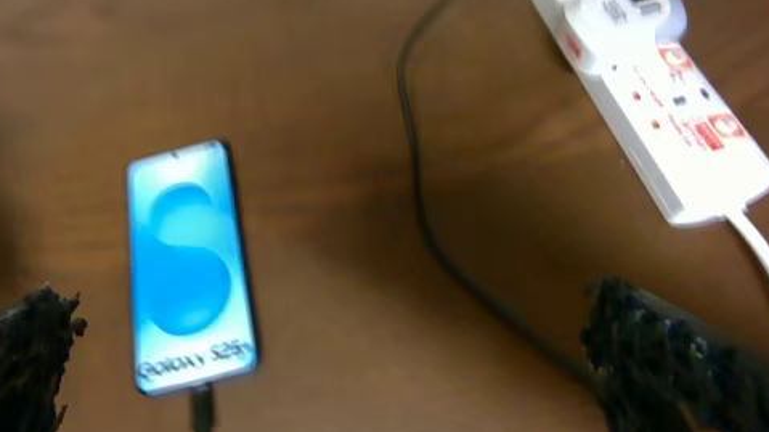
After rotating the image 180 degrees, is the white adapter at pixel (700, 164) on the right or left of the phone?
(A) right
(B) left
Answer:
(B)
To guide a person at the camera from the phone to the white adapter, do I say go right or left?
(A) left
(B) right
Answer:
(B)
